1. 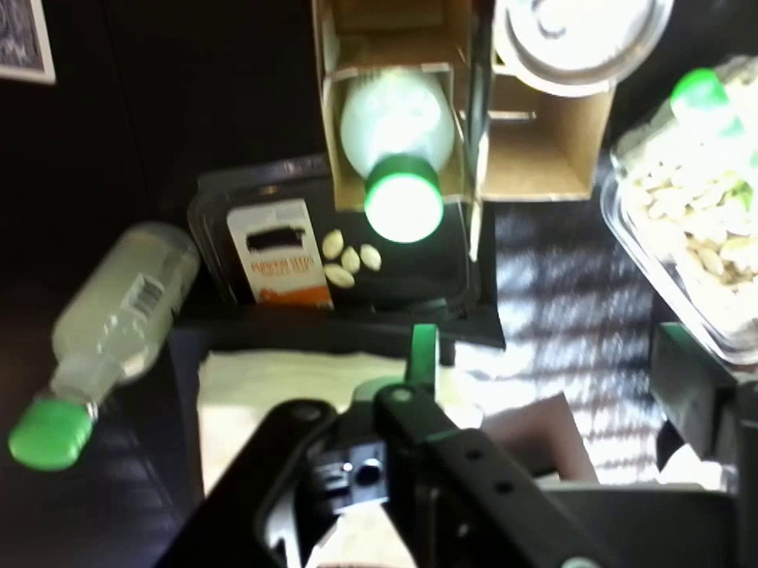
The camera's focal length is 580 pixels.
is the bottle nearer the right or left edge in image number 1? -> left
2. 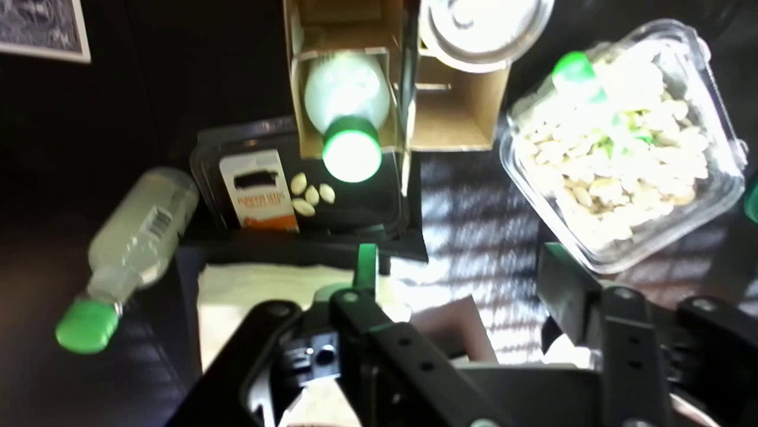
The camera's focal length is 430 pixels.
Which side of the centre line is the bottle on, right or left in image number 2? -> left
